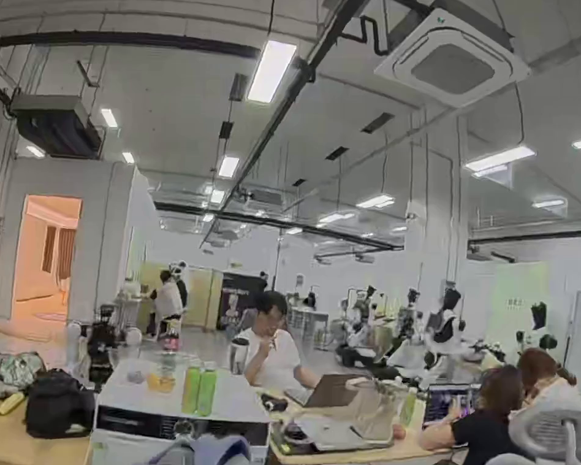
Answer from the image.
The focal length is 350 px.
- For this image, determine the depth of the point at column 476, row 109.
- Approximately 615 cm.
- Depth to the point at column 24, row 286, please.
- Close to 503 cm.
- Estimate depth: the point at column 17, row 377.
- I'd say 89 cm.
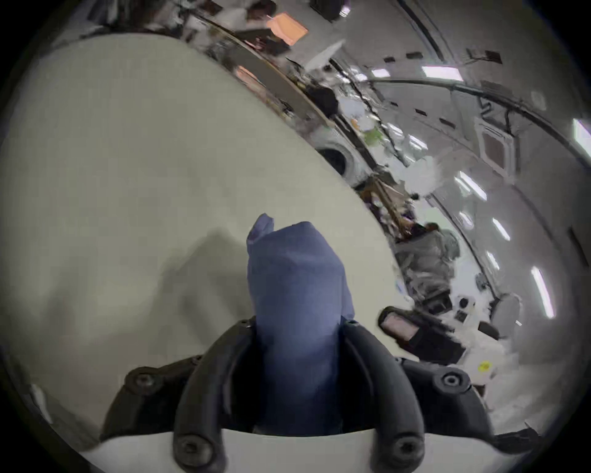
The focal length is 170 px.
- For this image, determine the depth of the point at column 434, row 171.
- Approximately 501 cm.
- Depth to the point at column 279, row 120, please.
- Close to 70 cm.
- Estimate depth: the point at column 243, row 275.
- I'd say 18 cm.
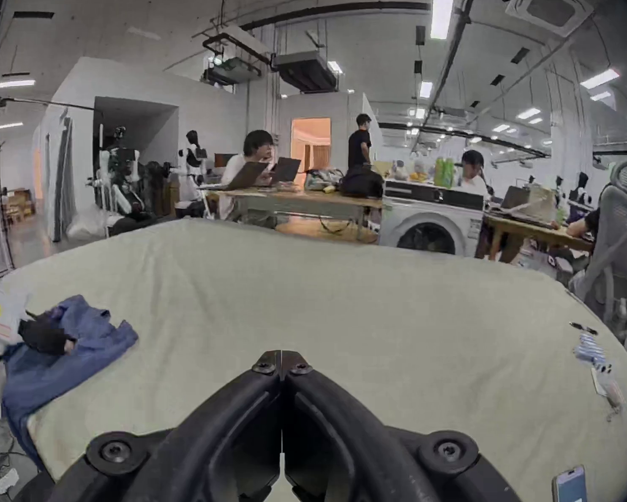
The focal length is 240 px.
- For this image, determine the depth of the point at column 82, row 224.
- Approximately 228 cm.
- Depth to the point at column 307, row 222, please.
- Close to 203 cm.
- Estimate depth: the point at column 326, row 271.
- I'd say 71 cm.
